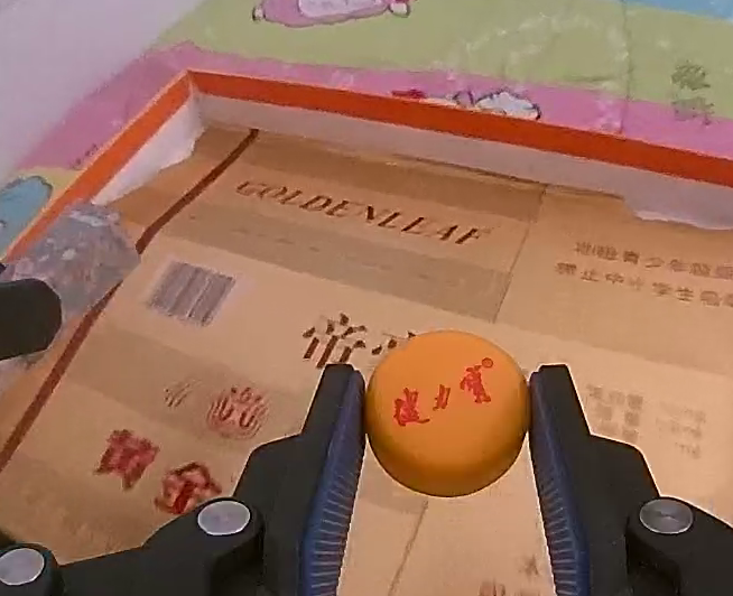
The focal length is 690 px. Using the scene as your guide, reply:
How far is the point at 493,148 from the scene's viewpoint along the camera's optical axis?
0.947 feet

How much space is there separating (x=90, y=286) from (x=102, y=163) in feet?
0.417

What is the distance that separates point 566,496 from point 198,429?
17.0 centimetres

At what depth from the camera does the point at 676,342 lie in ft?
0.746

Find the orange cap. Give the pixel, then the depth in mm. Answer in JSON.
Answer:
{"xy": [448, 411], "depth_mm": 119}

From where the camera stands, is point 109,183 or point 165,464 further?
point 109,183

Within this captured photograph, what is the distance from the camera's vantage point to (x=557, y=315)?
24.2 cm

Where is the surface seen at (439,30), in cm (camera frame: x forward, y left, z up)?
(39.9, -4.3, 16.3)

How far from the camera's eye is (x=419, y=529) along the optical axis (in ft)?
0.656

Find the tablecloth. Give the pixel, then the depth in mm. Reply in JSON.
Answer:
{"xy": [577, 22], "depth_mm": 393}

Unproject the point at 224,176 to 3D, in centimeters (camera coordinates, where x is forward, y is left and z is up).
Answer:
(32.0, 6.8, 5.6)

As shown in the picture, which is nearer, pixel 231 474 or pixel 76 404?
pixel 231 474

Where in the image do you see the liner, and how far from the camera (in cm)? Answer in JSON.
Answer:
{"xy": [555, 247], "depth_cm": 26.5}

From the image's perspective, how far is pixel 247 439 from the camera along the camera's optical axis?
0.742 feet

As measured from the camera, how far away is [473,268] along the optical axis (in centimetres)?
26.2

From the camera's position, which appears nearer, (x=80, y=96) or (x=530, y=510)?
(x=530, y=510)

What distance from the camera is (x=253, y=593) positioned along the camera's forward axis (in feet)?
0.241

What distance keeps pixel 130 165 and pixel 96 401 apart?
121mm

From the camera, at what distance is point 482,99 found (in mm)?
344

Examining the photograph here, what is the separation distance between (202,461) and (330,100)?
173 millimetres

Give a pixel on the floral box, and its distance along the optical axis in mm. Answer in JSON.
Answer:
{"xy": [84, 252], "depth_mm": 186}
